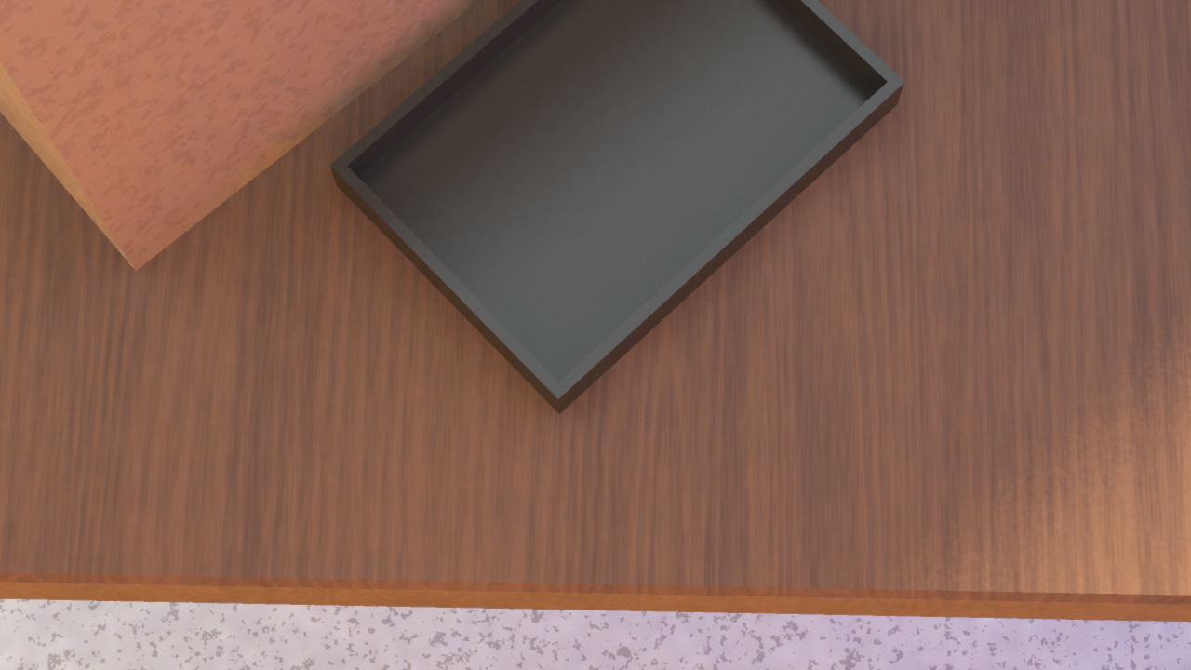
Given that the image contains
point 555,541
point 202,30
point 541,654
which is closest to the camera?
point 202,30

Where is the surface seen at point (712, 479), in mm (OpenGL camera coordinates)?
(29, -36, -564)

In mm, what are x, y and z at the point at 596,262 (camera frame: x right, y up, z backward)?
(0, 18, -577)

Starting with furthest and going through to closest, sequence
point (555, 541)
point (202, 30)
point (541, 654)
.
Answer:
point (541, 654) > point (555, 541) > point (202, 30)

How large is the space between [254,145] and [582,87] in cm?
8.7

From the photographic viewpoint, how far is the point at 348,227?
58.3 centimetres

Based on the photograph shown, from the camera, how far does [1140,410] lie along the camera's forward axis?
22.38 inches

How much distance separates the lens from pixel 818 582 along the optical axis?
0.56 metres

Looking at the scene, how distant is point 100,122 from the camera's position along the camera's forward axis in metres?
0.50

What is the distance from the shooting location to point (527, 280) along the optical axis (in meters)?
0.57

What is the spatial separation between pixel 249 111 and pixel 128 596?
0.13 m

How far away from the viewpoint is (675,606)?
1.884 feet

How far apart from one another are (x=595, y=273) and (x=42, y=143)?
14.1 centimetres

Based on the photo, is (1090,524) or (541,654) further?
(541,654)

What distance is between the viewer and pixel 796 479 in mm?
564

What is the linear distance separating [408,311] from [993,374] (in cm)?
14.9

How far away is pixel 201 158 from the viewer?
1.818ft

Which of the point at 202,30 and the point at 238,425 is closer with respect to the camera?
the point at 202,30

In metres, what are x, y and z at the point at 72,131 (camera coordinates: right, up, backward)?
(-0.115, 0.045, -0.495)

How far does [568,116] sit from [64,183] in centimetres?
13.0

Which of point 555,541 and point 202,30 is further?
point 555,541

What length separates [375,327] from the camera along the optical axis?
0.57 metres

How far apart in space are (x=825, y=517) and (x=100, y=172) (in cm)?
19.4
